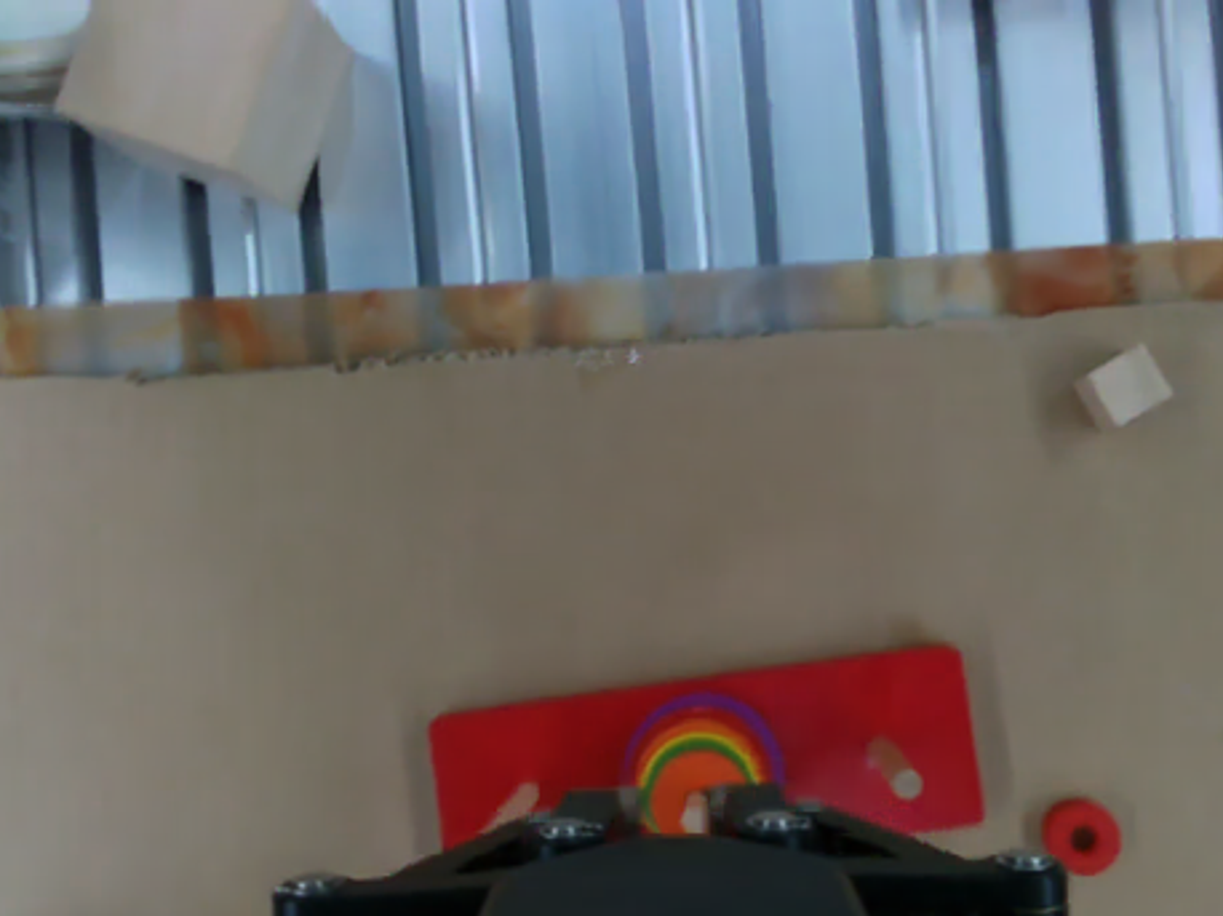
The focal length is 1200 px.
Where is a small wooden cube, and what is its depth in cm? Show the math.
Pixel: (1128, 388)
Edge pixels: (1090, 409), (1158, 367)
Size in pixels = sqrt((1158 - 1090)^2 + (409 - 367)^2) = 80 px
Physical size ≈ 2.5 cm
Depth = focal length * physical size / size in pixels = 1200 * 2.5 / 80 = 37.5 cm
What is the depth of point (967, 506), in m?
0.411
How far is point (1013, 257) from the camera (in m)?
0.418
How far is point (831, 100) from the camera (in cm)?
42.5
